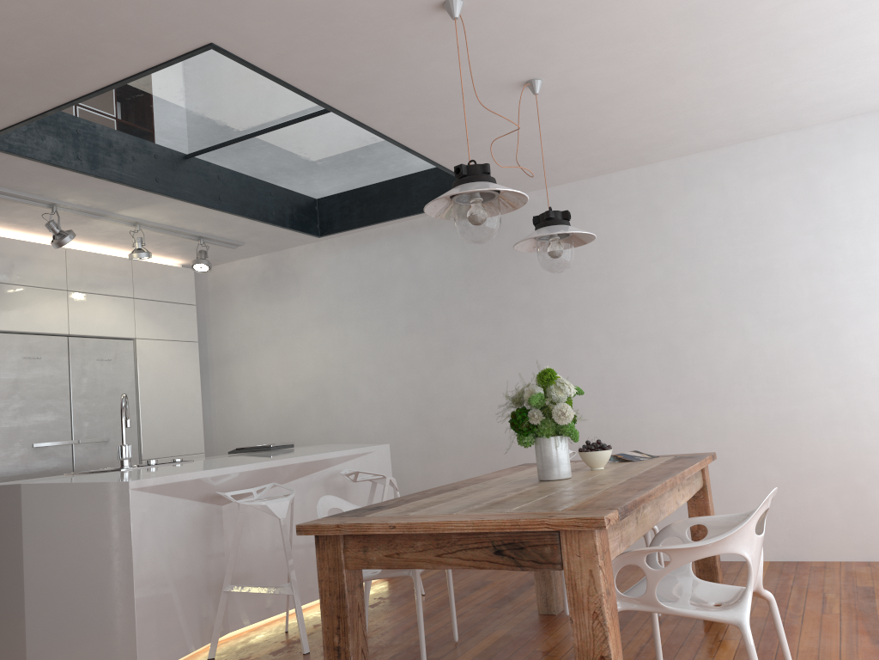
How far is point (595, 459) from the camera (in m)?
3.212
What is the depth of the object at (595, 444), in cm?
325.7
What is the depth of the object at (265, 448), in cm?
502.3
